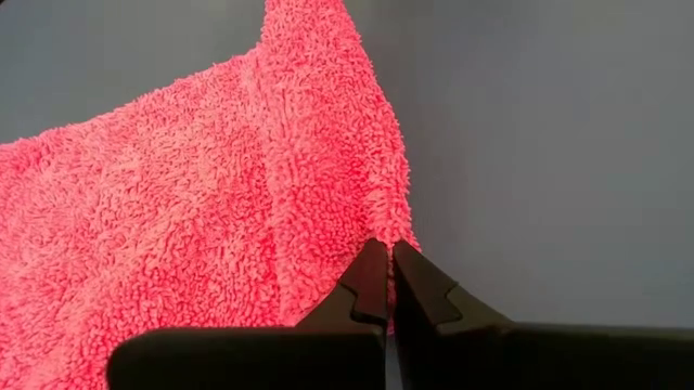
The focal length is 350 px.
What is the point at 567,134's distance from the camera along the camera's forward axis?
0.118 m

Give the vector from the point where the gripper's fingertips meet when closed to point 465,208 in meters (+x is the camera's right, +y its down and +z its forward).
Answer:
(0.027, -0.015, 0.003)

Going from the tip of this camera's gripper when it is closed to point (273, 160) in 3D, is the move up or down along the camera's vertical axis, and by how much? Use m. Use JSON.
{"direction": "up", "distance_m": 0.032}

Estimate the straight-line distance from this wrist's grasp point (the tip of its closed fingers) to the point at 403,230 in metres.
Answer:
0.011

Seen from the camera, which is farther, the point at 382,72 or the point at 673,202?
the point at 382,72

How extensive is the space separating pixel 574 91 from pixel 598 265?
0.218 ft

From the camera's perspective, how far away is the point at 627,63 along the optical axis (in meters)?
0.128

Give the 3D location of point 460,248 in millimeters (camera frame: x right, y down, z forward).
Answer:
(34, 16, 106)

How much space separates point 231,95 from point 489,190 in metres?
0.112

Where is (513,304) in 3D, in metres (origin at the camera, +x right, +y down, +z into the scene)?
(0.045, 0.030, 0.095)

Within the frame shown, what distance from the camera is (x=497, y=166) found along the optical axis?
0.117m

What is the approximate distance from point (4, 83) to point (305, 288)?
227 millimetres

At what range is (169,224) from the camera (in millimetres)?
132

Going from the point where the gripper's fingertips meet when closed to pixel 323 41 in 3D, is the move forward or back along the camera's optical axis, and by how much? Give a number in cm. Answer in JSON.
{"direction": "forward", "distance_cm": 3.0}

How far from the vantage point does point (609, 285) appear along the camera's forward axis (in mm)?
93

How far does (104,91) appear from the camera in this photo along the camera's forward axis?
18.1 cm

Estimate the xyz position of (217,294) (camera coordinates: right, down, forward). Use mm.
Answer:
(-45, 33, 119)

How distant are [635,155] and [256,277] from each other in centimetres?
12.9

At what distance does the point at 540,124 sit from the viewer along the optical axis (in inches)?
4.81

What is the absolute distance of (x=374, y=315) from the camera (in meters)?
0.061

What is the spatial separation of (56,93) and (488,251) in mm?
228

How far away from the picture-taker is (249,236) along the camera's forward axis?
0.125 m

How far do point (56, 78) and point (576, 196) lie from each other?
0.849 feet

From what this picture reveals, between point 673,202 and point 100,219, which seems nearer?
point 673,202
